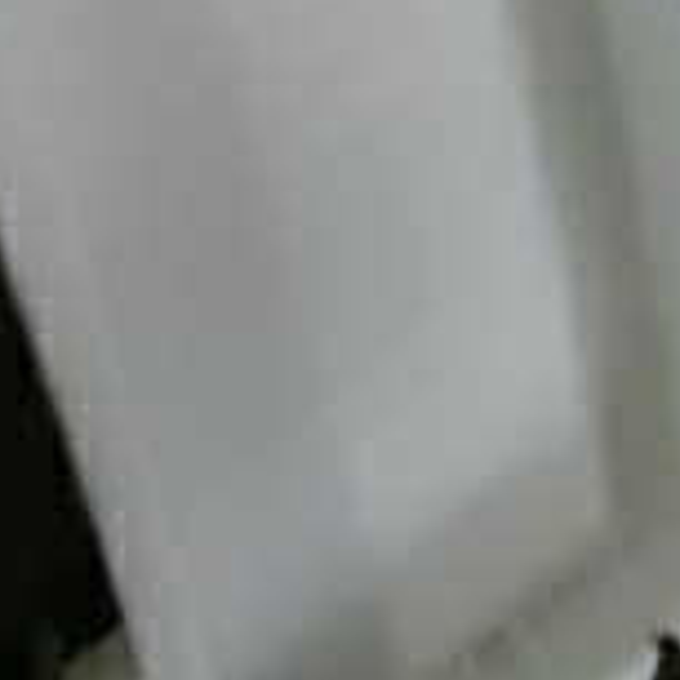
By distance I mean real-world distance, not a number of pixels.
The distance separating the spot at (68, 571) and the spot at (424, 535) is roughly 12 centimetres.
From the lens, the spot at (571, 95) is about 16 centimetres away.
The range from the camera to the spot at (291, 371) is 16 centimetres.
